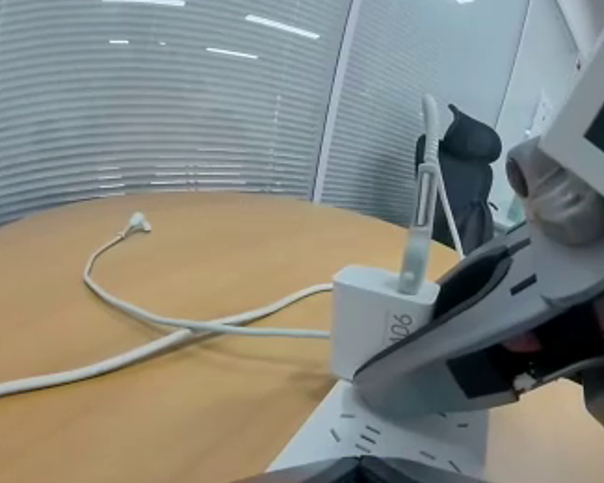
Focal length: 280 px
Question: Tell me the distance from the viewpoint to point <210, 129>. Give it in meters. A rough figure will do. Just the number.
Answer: 0.78

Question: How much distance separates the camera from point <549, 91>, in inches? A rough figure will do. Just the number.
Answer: 60

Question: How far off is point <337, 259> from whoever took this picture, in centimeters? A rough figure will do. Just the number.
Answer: 38

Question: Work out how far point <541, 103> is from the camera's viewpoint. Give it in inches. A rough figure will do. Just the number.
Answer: 59

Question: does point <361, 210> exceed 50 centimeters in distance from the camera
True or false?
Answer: True.

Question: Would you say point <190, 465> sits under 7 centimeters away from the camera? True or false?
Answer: False.

